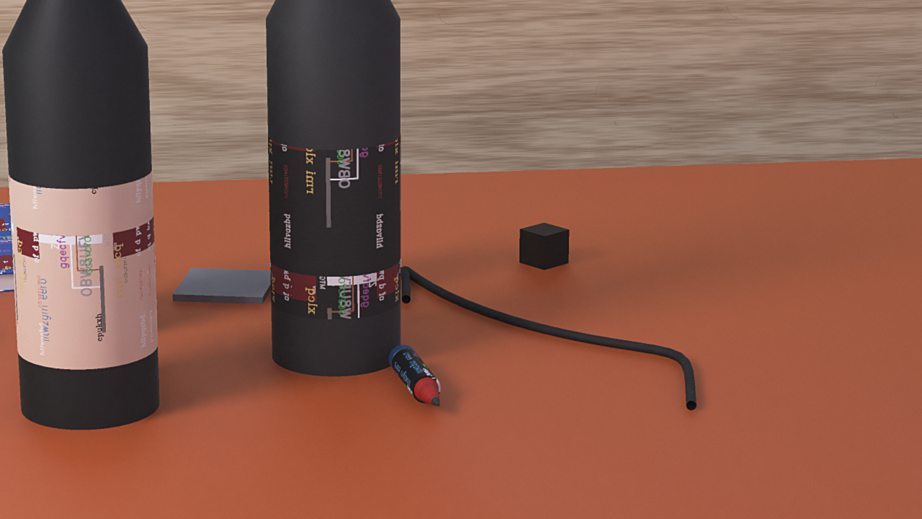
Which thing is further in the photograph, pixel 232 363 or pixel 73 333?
pixel 232 363

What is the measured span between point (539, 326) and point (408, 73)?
61.4 centimetres

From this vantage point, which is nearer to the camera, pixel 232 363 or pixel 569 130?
pixel 232 363

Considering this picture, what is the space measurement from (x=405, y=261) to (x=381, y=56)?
0.331 meters

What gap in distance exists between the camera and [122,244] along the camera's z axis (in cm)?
140.2

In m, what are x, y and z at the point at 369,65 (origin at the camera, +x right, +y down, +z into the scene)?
(-0.059, -0.124, 1.470)

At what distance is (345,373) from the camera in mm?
1523

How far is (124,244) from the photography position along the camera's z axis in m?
1.404

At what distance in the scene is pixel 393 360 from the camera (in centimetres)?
151.7

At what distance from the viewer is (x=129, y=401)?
4.699ft

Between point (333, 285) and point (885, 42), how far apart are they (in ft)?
2.991

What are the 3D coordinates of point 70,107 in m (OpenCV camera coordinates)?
(-0.233, -0.090, 1.367)

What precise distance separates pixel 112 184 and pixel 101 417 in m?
0.149

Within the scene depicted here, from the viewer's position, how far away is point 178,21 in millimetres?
2125

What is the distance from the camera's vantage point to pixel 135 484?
1.342 m

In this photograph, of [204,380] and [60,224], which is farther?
[204,380]

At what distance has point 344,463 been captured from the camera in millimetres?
1376
